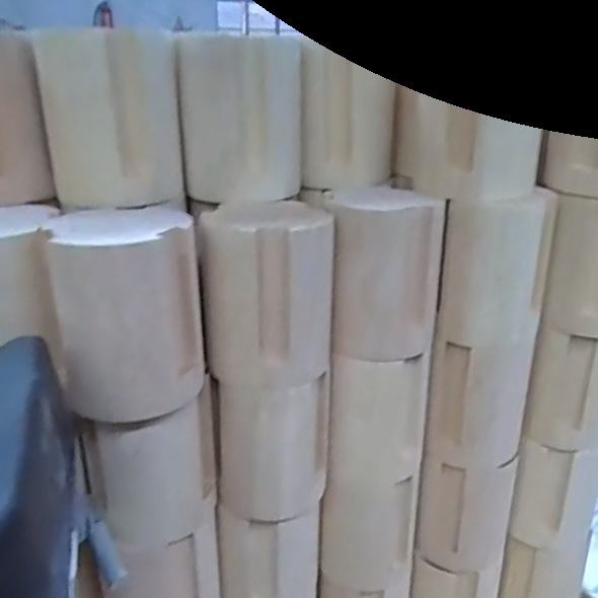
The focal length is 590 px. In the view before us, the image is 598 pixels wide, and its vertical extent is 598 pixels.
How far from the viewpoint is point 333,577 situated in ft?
1.531

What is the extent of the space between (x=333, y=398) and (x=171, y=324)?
140 millimetres

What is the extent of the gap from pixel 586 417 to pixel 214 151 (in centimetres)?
33.4

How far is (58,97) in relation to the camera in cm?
36.0

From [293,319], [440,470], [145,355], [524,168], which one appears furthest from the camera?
[440,470]

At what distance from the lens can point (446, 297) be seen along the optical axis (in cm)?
40.5

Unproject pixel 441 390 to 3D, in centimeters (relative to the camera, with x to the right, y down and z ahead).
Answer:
(10.3, 6.6, 43.1)

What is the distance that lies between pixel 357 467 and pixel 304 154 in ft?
0.745

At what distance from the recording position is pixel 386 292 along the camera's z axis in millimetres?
367

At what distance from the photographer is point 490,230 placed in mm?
381

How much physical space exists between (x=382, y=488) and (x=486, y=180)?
8.90 inches

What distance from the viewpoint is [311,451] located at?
0.401 m

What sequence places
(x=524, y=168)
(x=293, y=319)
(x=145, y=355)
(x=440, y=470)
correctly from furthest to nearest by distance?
(x=440, y=470) > (x=524, y=168) > (x=293, y=319) > (x=145, y=355)

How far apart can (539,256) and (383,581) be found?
0.269 m

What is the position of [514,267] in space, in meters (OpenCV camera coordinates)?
(0.140, -0.021, 0.386)

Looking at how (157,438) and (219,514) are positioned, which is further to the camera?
(219,514)

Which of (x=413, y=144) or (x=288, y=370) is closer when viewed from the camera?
(x=288, y=370)

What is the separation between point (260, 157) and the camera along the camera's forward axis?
38.1 centimetres

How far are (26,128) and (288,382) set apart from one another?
22.5cm

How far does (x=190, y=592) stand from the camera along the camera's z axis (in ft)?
1.287

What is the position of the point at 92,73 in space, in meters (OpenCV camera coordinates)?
(-0.119, -0.130, 0.343)

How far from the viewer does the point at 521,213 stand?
1.240 ft

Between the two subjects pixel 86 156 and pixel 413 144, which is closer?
pixel 86 156
